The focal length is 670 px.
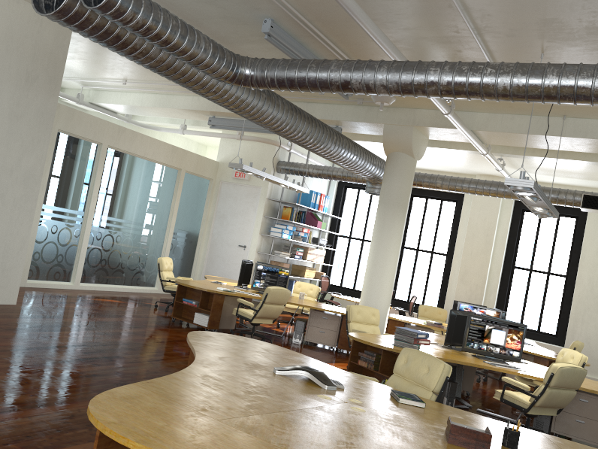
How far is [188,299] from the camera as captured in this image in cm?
1153

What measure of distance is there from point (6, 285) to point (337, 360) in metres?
5.56

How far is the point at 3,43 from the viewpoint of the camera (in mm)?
8701

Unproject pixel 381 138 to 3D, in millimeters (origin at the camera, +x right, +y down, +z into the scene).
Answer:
(1729, -1877, 14972)

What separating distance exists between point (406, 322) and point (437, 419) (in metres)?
8.90

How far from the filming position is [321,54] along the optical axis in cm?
953

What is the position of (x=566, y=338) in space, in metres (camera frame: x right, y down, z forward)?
(6.07, 2.63, 17.17)

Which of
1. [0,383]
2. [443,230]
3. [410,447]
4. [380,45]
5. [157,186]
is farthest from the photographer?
[443,230]

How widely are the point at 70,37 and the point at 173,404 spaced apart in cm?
789

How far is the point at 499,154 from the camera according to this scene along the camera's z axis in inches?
555

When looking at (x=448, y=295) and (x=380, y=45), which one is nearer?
(x=380, y=45)

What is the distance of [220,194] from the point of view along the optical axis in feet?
56.2

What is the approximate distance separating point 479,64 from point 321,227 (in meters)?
12.0

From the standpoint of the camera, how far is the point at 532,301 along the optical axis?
2468 centimetres

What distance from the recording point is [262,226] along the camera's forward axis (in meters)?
16.6

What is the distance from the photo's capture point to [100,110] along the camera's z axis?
608 inches

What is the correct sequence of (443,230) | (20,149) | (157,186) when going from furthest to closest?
(443,230) > (157,186) > (20,149)

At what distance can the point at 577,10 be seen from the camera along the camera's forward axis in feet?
22.7

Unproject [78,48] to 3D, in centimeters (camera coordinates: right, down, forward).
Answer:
(-387, -313, 1126)

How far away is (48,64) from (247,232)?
8021 mm

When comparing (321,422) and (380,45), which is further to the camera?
(380,45)

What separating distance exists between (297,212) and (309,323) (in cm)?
504
